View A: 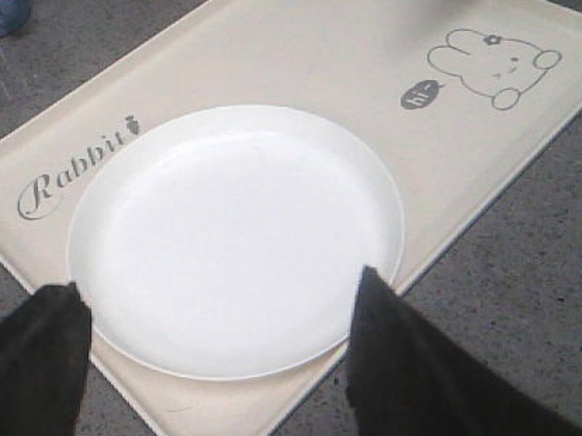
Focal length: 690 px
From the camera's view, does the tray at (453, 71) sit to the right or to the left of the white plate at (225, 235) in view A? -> right
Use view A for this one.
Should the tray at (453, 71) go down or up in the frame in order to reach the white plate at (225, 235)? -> down
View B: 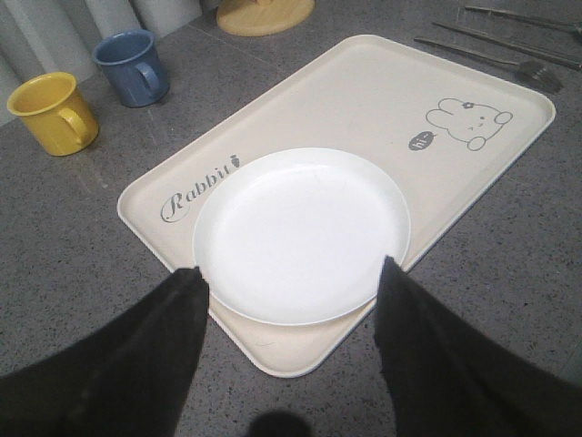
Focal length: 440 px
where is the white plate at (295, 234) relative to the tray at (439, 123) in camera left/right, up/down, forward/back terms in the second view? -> left by 148 millimetres / down by 108 millimetres / back by 69 millimetres
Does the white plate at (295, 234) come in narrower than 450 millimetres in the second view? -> yep
